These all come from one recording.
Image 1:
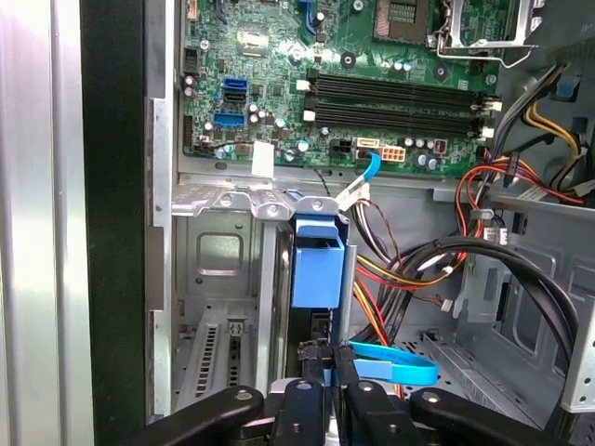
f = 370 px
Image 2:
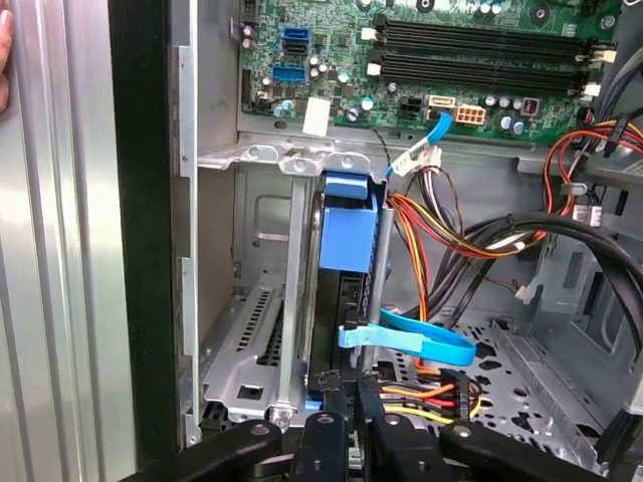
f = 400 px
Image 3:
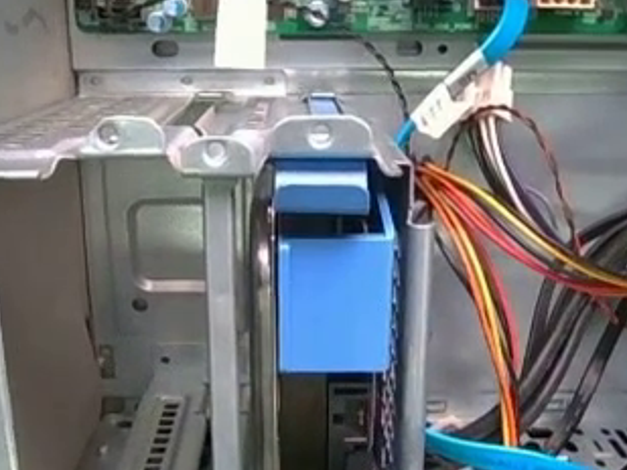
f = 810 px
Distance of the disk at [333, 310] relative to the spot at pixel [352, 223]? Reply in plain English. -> Straight-line distance, the spot at pixel [352, 223] to the disk at [333, 310]: 17 mm.
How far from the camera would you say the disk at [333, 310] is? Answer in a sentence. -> The disk at [333, 310] sits 149 mm from the camera.
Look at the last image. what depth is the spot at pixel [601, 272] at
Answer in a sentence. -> The camera sees the spot at pixel [601, 272] at a depth of 237 mm.
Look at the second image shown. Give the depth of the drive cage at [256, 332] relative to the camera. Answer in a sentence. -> Seen from the camera, the drive cage at [256, 332] lies at a depth of 256 mm.
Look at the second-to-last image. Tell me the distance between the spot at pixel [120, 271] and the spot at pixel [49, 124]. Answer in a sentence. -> Taking depth into account, the spot at pixel [120, 271] and the spot at pixel [49, 124] are 131 mm apart.
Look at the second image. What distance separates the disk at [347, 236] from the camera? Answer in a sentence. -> Relative to the camera, the disk at [347, 236] sits at a depth of 163 mm.
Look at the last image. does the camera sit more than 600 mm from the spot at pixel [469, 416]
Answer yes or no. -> no
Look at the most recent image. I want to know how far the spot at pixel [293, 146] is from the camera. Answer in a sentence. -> Looking through the camera, the spot at pixel [293, 146] is about 138 mm away.
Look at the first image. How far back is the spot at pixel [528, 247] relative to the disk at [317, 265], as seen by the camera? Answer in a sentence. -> Along the optical axis, the spot at pixel [528, 247] is offset behind the disk at [317, 265] by 103 mm.
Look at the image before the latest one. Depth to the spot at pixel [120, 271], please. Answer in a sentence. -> The spot at pixel [120, 271] has a depth from the camera of 348 mm.
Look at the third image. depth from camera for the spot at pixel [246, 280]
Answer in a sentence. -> The depth of the spot at pixel [246, 280] is 155 mm.
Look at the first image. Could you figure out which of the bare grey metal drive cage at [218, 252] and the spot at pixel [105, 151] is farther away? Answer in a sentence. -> Of the bare grey metal drive cage at [218, 252] and the spot at pixel [105, 151], the one farther from the camera is the bare grey metal drive cage at [218, 252].
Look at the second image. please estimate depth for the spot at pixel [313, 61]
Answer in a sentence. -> The distance between the lens and the spot at pixel [313, 61] is 264 mm.
